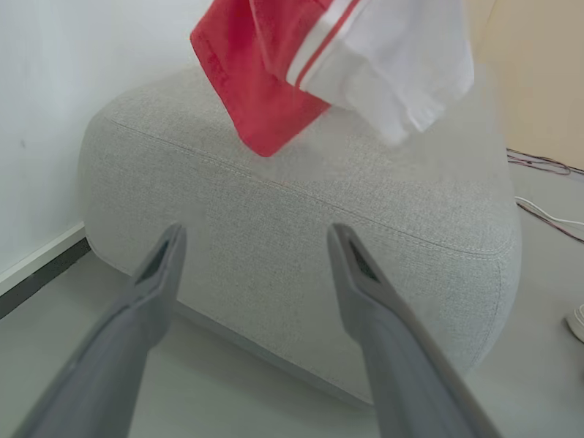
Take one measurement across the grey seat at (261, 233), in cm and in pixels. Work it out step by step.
Physical size ≈ 50.6 cm
Opposite edges: (86, 224), (519, 248)
Apparent size = √((519 − 86)² + (248 − 224)²) = 434 px
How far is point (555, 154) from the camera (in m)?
1.16
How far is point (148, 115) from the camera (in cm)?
43.1
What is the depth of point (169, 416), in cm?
44.8
